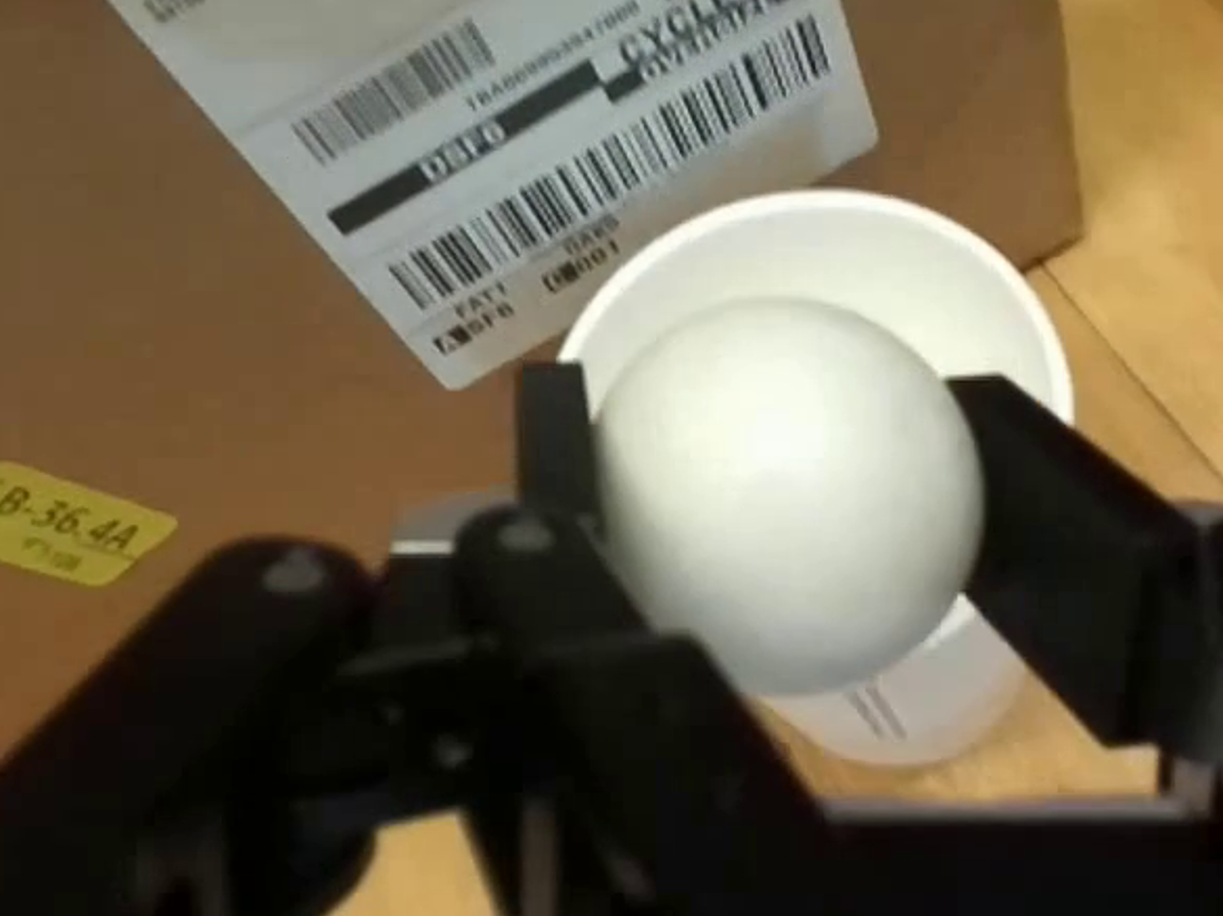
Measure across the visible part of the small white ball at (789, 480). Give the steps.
Physical size ~ 3.8 cm
Endpoints: (765, 301), (818, 691)
Size in the image = sqrt((818 - 765)**2 + (691 - 301)**2) = 394 px
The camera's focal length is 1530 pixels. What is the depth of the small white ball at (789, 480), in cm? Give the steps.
Depth = focal length * physical size / size in the image = 1530 * 3.8 / 394 = 14.8 cm
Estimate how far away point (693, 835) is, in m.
0.09
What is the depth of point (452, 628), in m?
0.12
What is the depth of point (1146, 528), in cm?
12.9
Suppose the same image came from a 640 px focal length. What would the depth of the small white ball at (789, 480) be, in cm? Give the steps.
Depth = focal length * physical size / size in the image = 640 * 3.8 / 394 = 6.2 cm
